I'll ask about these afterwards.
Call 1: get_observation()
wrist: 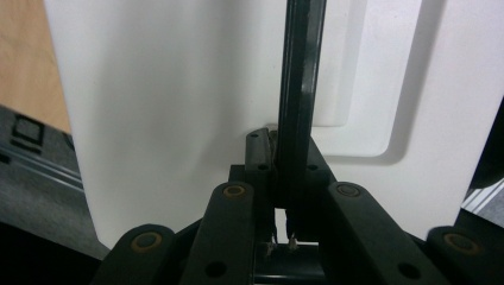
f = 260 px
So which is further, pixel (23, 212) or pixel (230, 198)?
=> Pixel (23, 212).
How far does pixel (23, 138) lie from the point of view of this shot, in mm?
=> 987 millimetres.
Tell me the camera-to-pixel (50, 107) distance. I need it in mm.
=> 304 millimetres.
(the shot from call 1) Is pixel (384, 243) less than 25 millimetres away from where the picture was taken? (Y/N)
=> N.
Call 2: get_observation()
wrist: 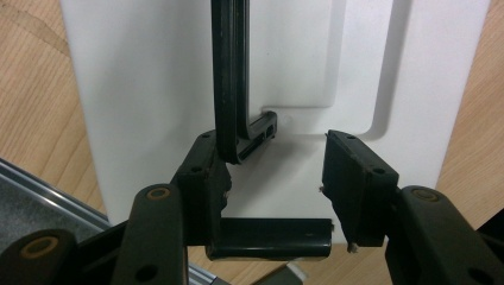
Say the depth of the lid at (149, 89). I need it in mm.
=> 119 millimetres.
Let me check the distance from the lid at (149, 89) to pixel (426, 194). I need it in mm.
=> 114 millimetres.
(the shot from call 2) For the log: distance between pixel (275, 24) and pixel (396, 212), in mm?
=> 85 millimetres.
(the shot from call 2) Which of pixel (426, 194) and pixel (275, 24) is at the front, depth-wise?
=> Pixel (426, 194).
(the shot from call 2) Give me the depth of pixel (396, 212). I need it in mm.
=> 70 millimetres.
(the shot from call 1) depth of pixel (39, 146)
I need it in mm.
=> 994 millimetres.
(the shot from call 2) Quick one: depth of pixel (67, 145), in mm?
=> 147 millimetres.
